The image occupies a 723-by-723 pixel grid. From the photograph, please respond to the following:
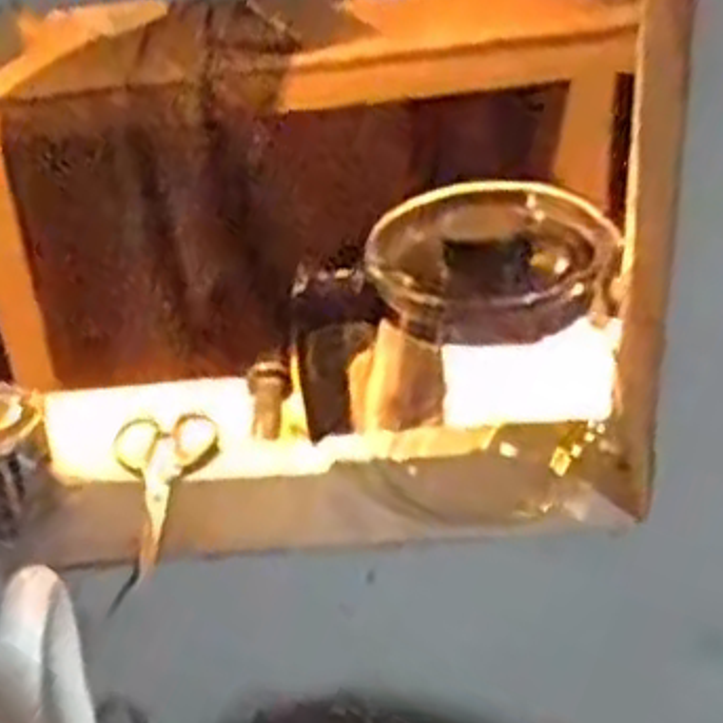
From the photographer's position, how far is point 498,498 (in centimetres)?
71.4

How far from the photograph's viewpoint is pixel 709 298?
26.15 inches

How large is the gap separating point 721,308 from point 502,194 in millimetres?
134

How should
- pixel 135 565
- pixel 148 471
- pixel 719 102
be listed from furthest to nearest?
pixel 148 471 → pixel 135 565 → pixel 719 102

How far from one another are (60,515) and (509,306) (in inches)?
11.48

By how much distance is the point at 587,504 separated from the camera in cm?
70.1

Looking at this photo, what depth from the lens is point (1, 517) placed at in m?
0.701

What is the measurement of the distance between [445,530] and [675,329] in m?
0.164

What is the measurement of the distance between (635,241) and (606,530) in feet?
0.536

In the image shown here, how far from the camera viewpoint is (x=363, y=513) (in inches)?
28.06

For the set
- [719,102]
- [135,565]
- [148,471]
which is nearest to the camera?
[719,102]

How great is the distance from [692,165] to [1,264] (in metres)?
1.560

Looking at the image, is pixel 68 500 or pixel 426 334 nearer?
pixel 426 334

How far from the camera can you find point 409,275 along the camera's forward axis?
0.678 m

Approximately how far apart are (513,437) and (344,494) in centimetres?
11.9

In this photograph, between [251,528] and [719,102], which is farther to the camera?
[251,528]

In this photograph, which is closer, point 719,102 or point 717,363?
point 719,102

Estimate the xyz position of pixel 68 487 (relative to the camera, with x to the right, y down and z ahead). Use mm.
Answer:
(-177, 76, 744)

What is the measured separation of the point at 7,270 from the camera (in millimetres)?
2007

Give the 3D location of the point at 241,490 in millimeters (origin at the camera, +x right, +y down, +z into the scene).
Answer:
(-72, 77, 743)

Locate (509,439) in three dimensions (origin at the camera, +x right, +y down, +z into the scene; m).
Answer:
(0.091, 0.048, 0.782)

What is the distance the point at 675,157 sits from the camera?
2.023 feet

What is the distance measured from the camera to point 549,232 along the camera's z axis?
2.289 feet
